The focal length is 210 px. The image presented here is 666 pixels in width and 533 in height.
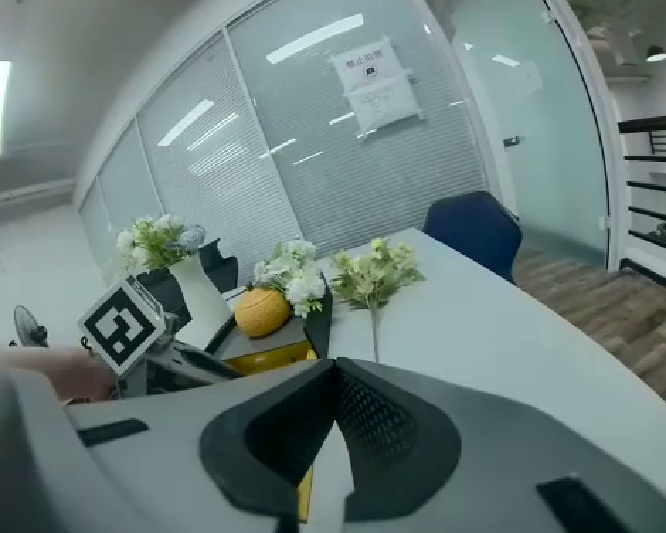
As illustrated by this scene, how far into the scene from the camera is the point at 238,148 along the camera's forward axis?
1.16 metres

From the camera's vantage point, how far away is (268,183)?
47.13 inches

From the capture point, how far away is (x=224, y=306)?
48.4 centimetres

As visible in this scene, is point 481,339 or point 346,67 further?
point 346,67

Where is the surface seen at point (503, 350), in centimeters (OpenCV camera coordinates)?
(20.7, 10.6, 21.1)

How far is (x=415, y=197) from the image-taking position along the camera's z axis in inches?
41.55

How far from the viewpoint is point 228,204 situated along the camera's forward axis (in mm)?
1311

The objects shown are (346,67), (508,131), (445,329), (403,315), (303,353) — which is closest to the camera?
(445,329)

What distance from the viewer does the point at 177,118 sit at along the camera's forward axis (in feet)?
3.84

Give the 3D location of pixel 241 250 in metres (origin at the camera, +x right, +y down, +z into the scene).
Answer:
(-0.630, -0.108, 1.406)

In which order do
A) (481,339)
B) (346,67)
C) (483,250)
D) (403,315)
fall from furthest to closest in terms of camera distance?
(346,67) → (483,250) → (403,315) → (481,339)

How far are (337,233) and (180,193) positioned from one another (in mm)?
1253

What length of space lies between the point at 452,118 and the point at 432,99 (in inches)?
5.50

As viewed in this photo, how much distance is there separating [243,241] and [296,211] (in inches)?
17.76

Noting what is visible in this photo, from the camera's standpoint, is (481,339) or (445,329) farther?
(445,329)

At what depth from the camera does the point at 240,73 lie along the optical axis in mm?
974

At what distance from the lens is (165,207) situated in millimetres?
1464

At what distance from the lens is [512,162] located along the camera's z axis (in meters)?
1.27

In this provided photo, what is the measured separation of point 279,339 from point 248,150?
4.067 ft

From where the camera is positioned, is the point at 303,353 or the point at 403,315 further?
the point at 403,315

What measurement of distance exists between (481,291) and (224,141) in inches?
60.02

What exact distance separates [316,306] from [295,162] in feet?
3.37

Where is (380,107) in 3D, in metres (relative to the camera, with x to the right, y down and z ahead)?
(0.242, -0.815, 0.916)
